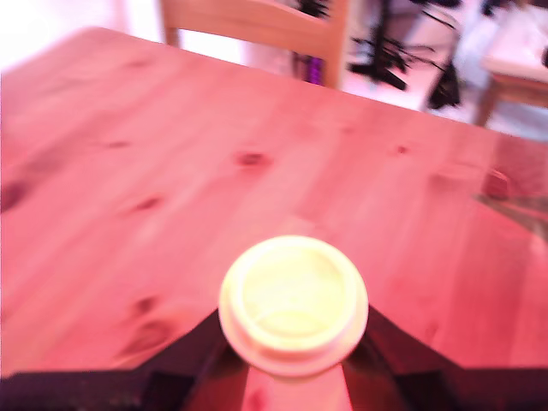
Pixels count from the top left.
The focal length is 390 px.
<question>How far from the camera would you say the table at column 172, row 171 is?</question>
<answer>The camera is 406 millimetres from the table at column 172, row 171.</answer>
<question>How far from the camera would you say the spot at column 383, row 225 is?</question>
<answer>The camera is 346 millimetres from the spot at column 383, row 225.</answer>
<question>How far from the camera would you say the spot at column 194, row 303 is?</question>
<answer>The camera is 303 millimetres from the spot at column 194, row 303.</answer>
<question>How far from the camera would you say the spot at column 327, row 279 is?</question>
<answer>The camera is 93 millimetres from the spot at column 327, row 279.</answer>
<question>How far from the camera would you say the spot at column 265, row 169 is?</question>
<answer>The camera is 402 millimetres from the spot at column 265, row 169.</answer>
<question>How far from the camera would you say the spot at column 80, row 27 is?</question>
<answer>The camera is 660 millimetres from the spot at column 80, row 27.</answer>
